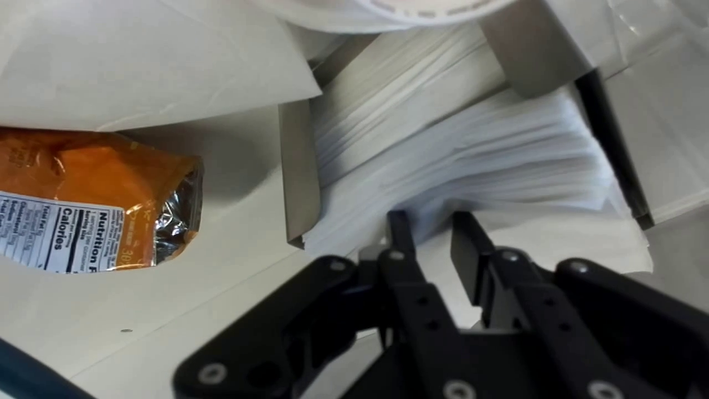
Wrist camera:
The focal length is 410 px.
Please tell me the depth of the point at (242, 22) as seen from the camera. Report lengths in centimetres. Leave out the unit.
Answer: 14.7
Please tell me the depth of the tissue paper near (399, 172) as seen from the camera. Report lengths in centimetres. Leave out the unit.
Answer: 16.6
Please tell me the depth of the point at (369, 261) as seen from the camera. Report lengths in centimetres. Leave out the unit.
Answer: 13.3
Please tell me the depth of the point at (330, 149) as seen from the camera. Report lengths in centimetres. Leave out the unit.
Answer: 20.4
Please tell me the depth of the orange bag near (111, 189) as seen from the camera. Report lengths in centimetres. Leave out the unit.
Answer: 22.4
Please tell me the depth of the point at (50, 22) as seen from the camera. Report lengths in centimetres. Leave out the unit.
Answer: 14.3
